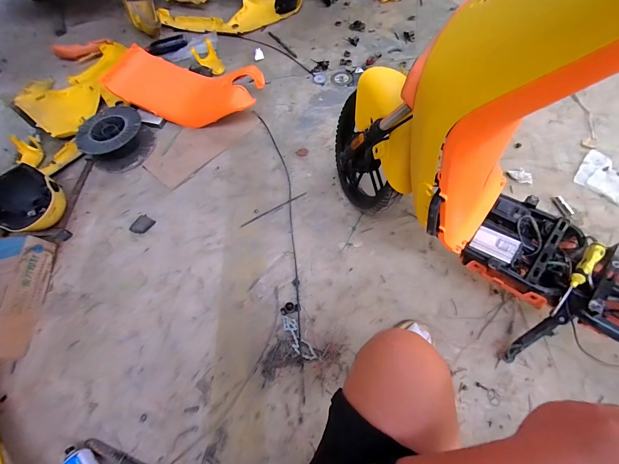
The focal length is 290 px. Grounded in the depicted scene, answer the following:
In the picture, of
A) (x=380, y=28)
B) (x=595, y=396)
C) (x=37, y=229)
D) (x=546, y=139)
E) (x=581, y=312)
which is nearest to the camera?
(x=581, y=312)

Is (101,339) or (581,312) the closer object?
(581,312)

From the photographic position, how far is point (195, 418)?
0.78m

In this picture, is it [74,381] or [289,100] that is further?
[289,100]

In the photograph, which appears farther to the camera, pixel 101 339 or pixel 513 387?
pixel 101 339

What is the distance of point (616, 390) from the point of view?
765mm

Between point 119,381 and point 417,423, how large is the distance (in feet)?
2.83

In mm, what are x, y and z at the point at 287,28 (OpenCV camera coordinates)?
(-132, -1228, 1725)

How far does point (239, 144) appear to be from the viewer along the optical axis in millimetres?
1258

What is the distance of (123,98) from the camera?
132.1cm

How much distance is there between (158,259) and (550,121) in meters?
1.70

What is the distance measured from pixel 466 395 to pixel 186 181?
1.23m

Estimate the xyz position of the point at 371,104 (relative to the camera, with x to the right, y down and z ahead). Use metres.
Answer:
(0.163, -0.338, 0.755)

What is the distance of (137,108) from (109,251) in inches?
27.63

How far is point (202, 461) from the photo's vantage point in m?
0.72

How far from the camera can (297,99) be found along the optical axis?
4.608 ft

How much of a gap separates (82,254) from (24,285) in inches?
6.90

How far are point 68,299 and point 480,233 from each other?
1.29m

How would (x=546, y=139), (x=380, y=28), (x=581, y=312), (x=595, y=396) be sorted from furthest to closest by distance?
(x=380, y=28) → (x=546, y=139) → (x=595, y=396) → (x=581, y=312)

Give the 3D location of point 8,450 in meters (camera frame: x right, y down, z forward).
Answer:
(-0.779, 0.567, 0.739)

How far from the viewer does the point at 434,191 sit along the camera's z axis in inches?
23.02

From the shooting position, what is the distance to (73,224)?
111.8 centimetres

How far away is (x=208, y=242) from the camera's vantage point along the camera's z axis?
1048 millimetres
